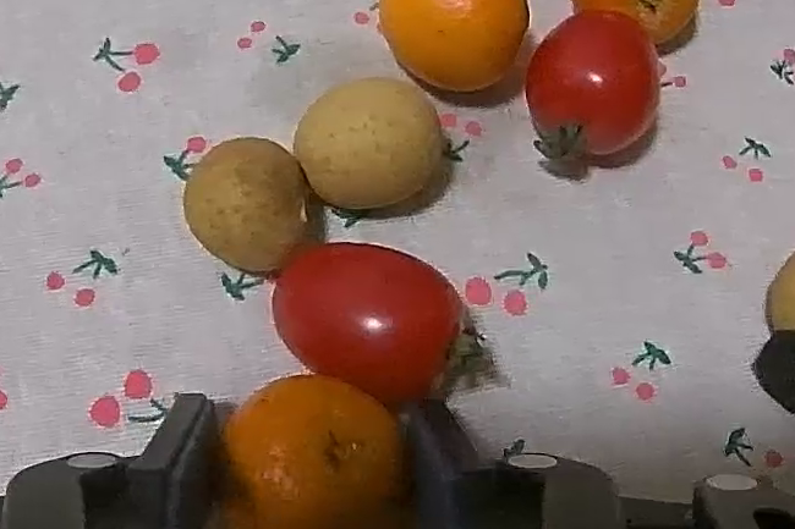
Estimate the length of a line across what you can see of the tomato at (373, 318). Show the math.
Physical size ≈ 3.5 cm
Edges: (277, 274), (451, 355)
Size in the image = √((451 − 277)² + (355 − 274)²) = 192 px
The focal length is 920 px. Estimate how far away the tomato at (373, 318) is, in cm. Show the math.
Depth = focal length × physical size / size in the image = 920 × 3.5 / 192 = 16.8 cm
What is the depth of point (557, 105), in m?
0.192
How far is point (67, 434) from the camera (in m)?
0.172
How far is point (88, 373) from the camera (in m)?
0.178
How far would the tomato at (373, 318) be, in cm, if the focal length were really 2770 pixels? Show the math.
Depth = focal length × physical size / size in the image = 2770 × 3.5 / 192 = 50.5 cm
